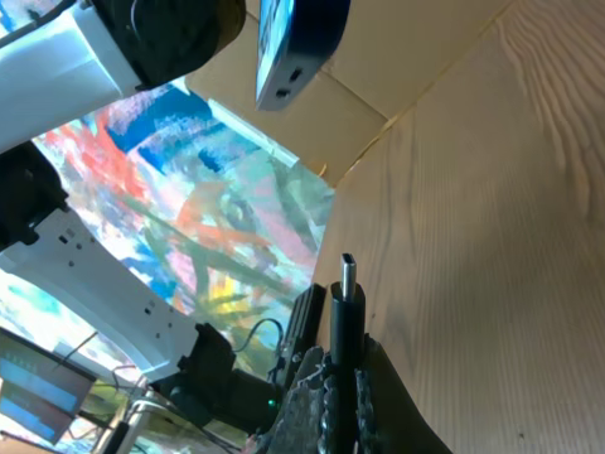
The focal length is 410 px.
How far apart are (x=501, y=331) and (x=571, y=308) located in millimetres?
56

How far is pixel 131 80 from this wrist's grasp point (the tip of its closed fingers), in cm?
22.4

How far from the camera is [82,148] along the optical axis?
1100mm

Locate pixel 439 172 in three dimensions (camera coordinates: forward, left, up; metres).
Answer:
(0.534, -0.183, 0.073)

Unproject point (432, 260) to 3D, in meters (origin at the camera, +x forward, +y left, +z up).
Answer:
(0.432, -0.141, -0.036)

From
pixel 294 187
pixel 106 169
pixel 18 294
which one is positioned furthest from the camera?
pixel 18 294

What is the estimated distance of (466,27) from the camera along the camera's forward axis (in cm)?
68.7

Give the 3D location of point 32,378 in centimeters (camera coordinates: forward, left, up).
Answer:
(170.6, 107.5, -60.6)

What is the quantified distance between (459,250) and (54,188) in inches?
15.27

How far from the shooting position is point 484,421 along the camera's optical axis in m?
0.269

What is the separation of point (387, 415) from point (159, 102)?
1.002m

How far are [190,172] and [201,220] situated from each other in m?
0.159

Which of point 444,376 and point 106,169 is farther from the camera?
point 106,169

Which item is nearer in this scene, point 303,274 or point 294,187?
point 294,187

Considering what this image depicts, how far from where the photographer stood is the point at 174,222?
1205mm

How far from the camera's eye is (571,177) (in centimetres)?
31.8

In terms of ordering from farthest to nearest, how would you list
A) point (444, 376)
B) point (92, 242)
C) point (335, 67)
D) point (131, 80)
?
point (335, 67) → point (92, 242) → point (444, 376) → point (131, 80)

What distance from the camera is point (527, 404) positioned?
0.248 m

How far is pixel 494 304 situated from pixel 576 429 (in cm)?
11.5

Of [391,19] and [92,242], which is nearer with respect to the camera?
[92,242]

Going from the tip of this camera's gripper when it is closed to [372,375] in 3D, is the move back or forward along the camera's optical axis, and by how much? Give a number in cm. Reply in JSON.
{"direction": "back", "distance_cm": 1.9}

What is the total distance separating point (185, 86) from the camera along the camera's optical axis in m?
0.901

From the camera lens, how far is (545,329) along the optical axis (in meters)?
0.265

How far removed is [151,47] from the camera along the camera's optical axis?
23.3 centimetres

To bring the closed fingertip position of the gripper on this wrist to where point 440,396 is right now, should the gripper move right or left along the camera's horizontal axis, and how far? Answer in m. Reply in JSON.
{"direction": "right", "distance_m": 0.103}

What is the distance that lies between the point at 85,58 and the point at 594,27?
475mm

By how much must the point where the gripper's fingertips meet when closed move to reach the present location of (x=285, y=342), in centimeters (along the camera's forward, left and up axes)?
(50.6, 3.0, -13.4)
